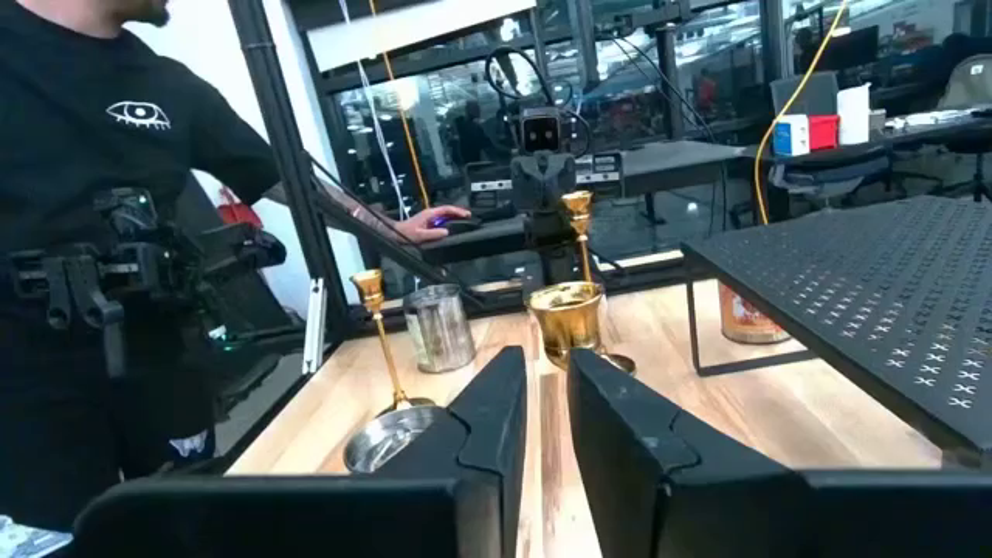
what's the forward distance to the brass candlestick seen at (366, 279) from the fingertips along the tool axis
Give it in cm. 33.9
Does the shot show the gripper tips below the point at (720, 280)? yes
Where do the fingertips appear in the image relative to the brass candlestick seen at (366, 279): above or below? below
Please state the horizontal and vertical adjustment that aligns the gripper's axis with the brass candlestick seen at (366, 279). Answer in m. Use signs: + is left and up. [+0.141, -0.107]
